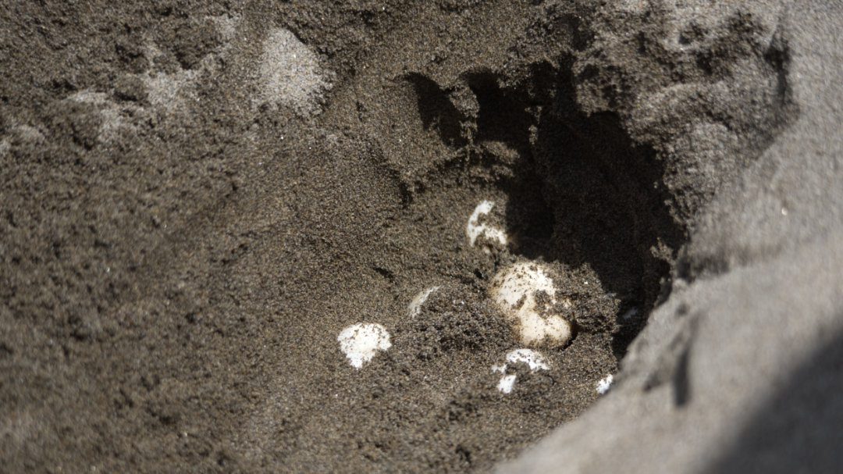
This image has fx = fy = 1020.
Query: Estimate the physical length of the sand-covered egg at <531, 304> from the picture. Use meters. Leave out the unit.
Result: 0.058
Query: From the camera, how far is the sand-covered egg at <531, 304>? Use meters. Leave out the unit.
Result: 0.622
